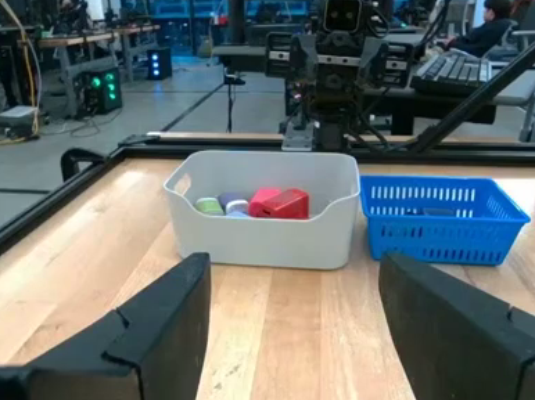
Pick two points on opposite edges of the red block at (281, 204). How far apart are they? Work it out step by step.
Actual span ≈ 5.2 cm
Edges: (261, 204), (308, 204)
Apparent span = 308 − 261 = 47 px
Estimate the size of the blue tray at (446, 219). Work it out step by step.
Actual span ≈ 14.2 cm
Edges: (367, 217), (525, 223)
Apparent span = √((525 − 367)² + (223 − 217)²) = 158 px
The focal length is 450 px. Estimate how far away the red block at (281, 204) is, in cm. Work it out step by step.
Distance from the camera = focal length × actual span ÷ apparent span = 450 × 5.2 ÷ 47 = 49.8 cm
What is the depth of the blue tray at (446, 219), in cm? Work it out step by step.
Distance from the camera = focal length × actual span ÷ apparent span = 450 × 14.2 ÷ 158 = 40.4 cm
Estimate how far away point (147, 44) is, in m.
5.20
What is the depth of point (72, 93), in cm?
434.9
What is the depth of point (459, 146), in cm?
76.2
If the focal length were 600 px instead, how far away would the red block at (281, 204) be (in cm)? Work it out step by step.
Distance from the camera = focal length × actual span ÷ apparent span = 600 × 5.2 ÷ 47 = 66.4 cm
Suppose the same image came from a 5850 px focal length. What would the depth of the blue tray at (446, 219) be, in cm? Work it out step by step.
Distance from the camera = focal length × actual span ÷ apparent span = 5850 × 14.2 ÷ 158 = 525.8 cm
